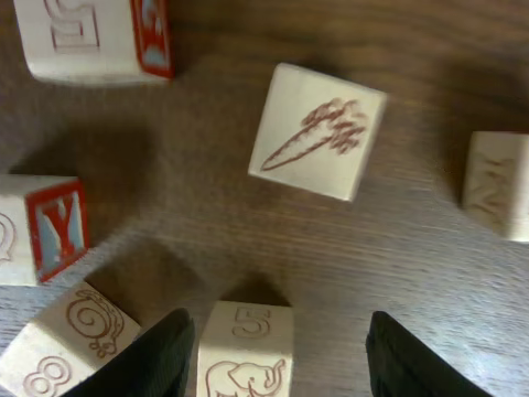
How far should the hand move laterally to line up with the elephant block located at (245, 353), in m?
left by 0.010 m
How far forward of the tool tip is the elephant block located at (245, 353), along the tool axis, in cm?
1.0 cm
